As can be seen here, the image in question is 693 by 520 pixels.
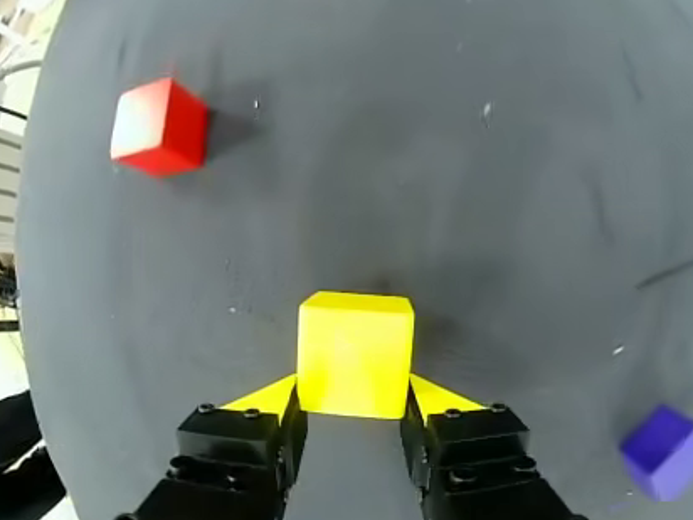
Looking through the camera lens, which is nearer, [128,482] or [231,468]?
[231,468]

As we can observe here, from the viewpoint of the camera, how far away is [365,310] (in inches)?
3.73

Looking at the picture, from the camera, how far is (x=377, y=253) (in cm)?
12.9

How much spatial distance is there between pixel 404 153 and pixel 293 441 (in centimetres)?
10.5

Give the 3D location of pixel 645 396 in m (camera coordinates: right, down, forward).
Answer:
(0.129, 0.061, 0.105)

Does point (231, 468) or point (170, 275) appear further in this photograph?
point (170, 275)

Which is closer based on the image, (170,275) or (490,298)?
(490,298)

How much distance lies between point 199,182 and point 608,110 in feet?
0.598

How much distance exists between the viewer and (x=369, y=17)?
0.437 ft

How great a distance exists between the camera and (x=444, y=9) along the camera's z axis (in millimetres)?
127

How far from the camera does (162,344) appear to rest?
144mm

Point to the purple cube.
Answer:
(666, 451)

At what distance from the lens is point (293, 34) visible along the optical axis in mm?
139

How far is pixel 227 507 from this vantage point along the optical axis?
0.056 meters

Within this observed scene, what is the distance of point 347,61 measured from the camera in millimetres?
134

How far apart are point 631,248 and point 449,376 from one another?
0.301ft

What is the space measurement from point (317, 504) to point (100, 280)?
150mm

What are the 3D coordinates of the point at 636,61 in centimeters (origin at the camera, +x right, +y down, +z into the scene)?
(14.1, -9.8, 11.0)
